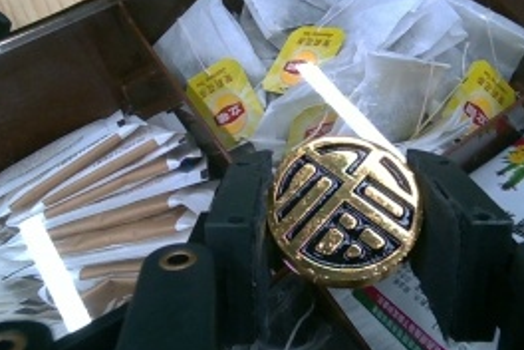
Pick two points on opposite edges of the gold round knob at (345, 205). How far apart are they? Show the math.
Actual span ≈ 3.2 cm
Edge pixels: (345, 138), (345, 285)
Apparent span = 285 − 138 = 147 px
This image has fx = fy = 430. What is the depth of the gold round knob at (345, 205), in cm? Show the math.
Distance from the camera = focal length × actual span ÷ apparent span = 430 × 3.2 ÷ 147 = 9.4 cm
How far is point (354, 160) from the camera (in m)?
0.09
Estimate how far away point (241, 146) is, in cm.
16.6
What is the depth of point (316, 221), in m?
0.09
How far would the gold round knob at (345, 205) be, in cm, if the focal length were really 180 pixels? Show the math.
Distance from the camera = focal length × actual span ÷ apparent span = 180 × 3.2 ÷ 147 = 3.9 cm
